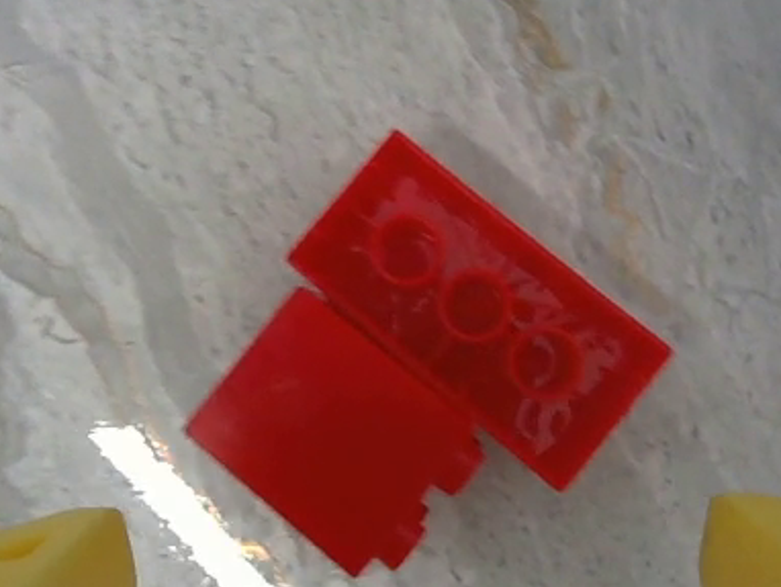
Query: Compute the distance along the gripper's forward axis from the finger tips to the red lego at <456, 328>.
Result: 0.052 meters
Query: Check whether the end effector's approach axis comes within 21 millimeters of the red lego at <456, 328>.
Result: Yes
